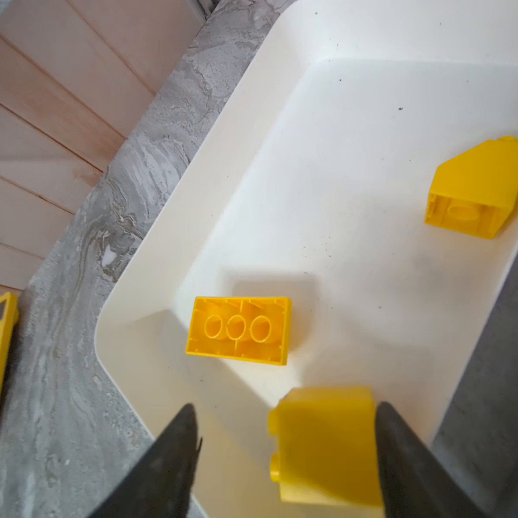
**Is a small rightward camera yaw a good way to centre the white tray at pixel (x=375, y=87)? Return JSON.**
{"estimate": "yes"}

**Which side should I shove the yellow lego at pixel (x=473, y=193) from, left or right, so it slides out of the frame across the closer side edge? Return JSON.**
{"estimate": "left"}

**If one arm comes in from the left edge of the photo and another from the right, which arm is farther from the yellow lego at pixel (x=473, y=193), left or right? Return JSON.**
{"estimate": "left"}

